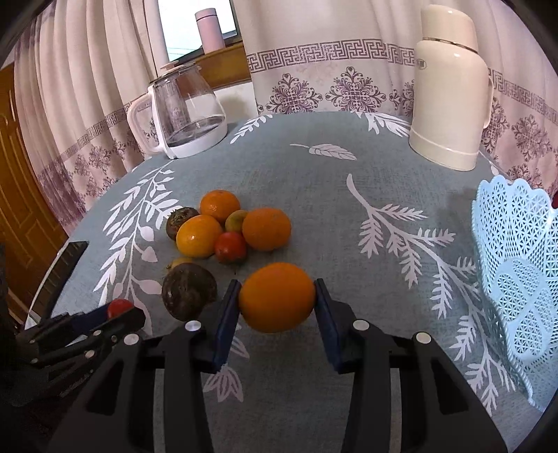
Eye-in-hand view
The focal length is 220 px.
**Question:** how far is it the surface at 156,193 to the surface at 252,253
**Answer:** about 0.22 metres

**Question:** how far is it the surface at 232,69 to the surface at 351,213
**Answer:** about 0.54 metres

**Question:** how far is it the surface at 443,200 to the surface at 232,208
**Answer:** about 0.22 metres

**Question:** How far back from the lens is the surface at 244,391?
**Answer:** about 0.10 metres

